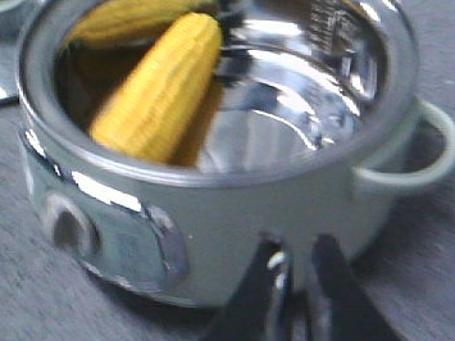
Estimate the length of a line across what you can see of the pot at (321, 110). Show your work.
Actual span ≈ 23.6 cm
Opposite edges: (29, 181), (415, 43)
Span in the image = sqrt((415 - 29)^2 + (181 - 43)^2) = 410 px
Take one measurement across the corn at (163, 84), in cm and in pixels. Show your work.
Actual span ≈ 4.9 cm
Opposite edges: (134, 68), (199, 105)
Span in the image = sqrt((199 - 134)^2 + (105 - 68)^2) = 75 px
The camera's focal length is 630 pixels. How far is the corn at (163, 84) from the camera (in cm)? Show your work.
Distance from the camera = focal length * actual span / span in the image = 630 * 4.9 / 75 = 41.2 cm
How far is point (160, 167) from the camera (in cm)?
30.4
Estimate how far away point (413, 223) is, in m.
0.450
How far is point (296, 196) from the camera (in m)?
0.311
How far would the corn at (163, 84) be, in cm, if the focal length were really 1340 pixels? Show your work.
Distance from the camera = focal length * actual span / span in the image = 1340 * 4.9 / 75 = 87.5 cm
